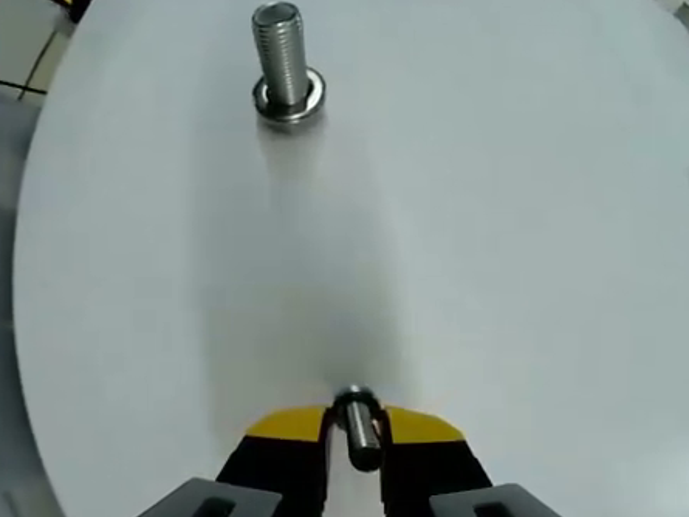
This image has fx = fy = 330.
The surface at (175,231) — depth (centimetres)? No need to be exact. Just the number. 14
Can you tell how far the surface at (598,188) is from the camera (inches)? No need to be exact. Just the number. 6
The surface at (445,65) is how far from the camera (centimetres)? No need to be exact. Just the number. 17
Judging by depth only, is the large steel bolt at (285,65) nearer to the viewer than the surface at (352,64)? yes
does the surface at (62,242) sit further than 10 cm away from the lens yes
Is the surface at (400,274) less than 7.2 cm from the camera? no
